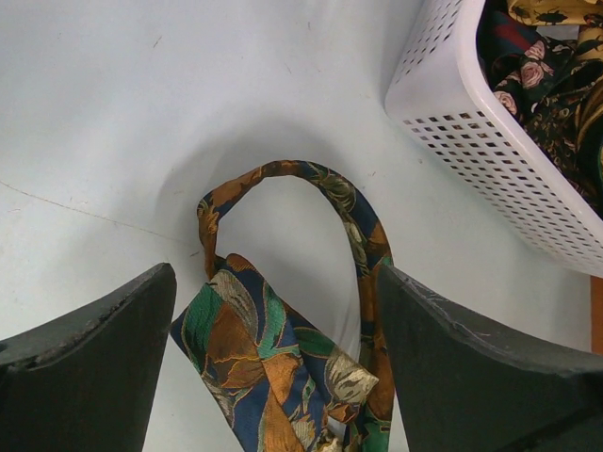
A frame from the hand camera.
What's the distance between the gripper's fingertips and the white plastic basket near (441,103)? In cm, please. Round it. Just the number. 19
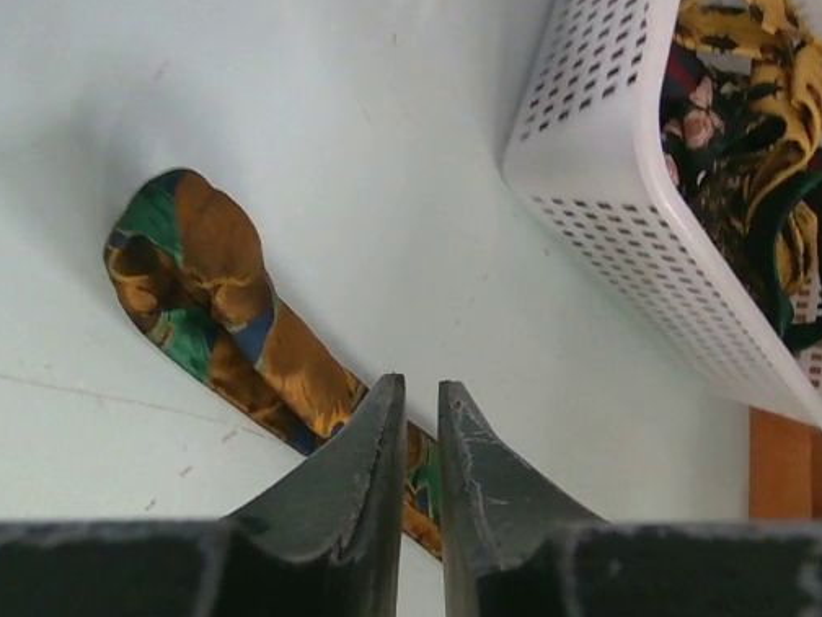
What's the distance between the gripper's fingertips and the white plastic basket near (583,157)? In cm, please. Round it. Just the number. 19
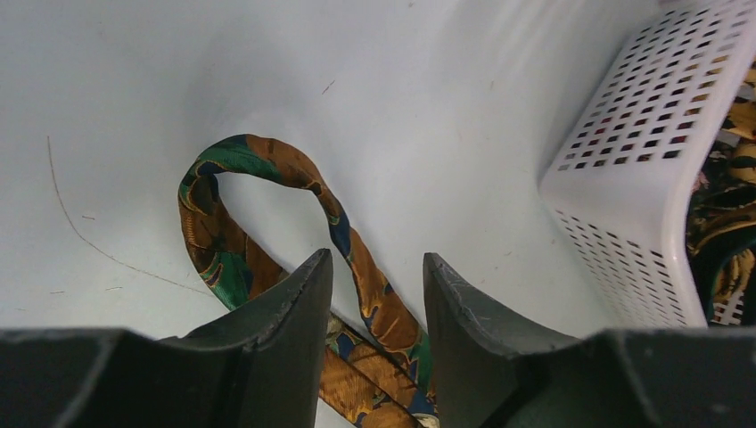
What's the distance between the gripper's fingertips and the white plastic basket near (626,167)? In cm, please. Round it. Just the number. 17
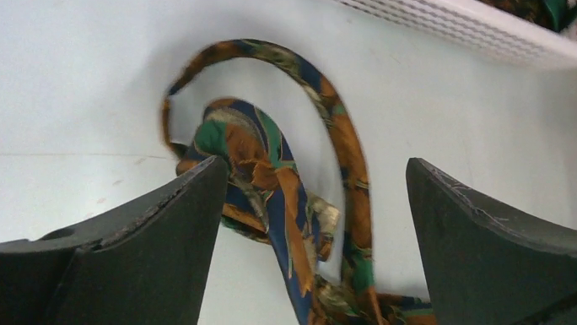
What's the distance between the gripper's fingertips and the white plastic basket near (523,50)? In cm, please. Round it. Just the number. 27
